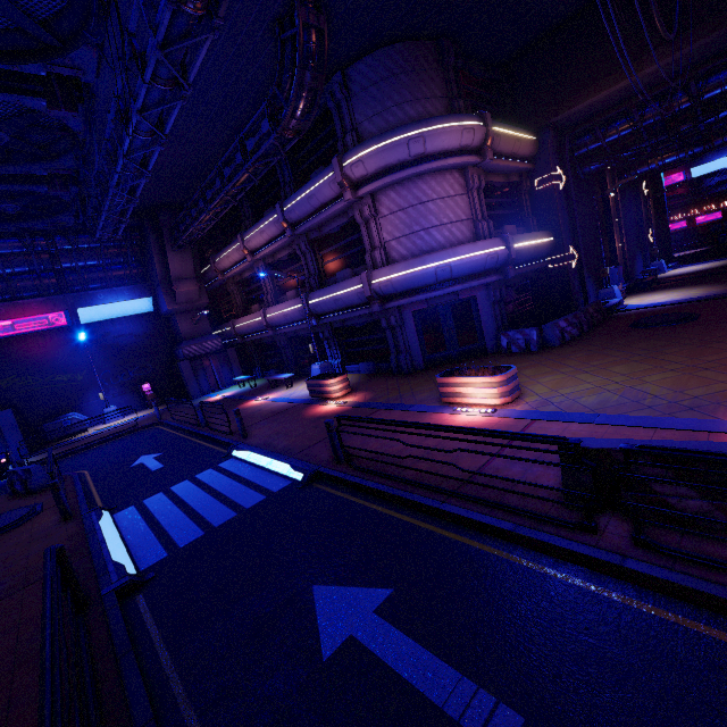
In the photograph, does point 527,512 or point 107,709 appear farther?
point 527,512

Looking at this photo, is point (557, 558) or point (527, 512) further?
point (527, 512)

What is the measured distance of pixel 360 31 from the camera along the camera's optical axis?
1286cm

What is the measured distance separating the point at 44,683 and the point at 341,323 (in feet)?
55.9

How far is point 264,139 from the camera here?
1403 cm

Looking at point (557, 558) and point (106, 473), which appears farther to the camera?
point (106, 473)

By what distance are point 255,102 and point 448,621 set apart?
1871 centimetres

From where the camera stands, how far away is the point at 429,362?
16.2 m

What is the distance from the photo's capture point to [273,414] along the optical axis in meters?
15.1

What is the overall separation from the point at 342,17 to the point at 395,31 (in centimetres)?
236

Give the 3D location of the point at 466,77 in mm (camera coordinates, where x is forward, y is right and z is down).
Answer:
(15688, 4437, -12329)

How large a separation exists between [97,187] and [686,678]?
21.3m

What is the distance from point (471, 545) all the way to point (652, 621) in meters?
2.04

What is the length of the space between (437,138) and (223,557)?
14.4 metres

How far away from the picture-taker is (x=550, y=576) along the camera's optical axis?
429 cm

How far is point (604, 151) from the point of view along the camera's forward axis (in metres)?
19.2

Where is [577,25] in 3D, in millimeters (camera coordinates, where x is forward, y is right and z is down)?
(14984, 8827, -13931)

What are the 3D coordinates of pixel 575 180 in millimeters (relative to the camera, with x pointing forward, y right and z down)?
(20266, 11811, -10228)

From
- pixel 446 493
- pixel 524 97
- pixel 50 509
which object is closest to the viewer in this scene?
pixel 446 493

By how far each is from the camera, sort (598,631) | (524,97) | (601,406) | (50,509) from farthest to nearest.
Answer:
(524,97)
(50,509)
(601,406)
(598,631)

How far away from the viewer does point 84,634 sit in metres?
4.96

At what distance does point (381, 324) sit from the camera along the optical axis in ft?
56.7

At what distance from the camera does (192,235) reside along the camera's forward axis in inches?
882
